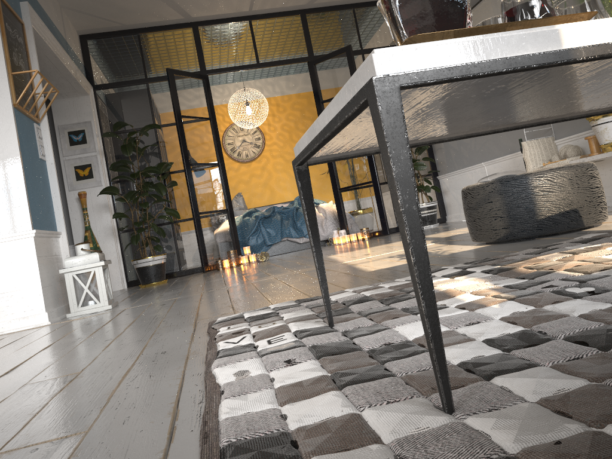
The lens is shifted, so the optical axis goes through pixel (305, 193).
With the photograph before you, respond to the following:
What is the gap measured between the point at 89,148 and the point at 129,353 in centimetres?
475

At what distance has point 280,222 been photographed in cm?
686

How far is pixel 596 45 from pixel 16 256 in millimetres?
3416

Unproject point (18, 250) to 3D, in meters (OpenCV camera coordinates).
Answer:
(-1.79, 0.36, 3.29)

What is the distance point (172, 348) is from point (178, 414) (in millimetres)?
718

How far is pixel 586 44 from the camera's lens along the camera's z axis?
774 millimetres

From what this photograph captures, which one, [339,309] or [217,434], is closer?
[217,434]

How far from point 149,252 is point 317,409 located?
5.63 m

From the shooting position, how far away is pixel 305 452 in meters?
0.65

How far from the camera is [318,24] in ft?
22.1

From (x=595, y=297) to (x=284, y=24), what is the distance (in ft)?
19.8

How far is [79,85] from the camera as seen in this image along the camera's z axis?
5641 mm

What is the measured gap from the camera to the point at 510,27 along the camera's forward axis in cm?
78

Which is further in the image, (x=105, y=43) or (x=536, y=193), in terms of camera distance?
(x=105, y=43)

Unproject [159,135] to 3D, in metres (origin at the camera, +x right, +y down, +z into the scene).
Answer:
(-1.73, -0.69, 6.25)

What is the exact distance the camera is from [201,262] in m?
5.76

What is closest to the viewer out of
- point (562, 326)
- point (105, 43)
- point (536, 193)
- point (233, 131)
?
point (562, 326)

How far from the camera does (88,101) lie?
6.00 metres

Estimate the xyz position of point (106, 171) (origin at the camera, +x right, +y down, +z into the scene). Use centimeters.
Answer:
(-229, -25, 606)

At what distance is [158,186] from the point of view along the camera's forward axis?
5746 mm

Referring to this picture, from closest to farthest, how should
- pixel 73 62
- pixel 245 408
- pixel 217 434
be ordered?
1. pixel 217 434
2. pixel 245 408
3. pixel 73 62

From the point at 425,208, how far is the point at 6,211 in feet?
14.2

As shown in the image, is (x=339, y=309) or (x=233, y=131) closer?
(x=339, y=309)
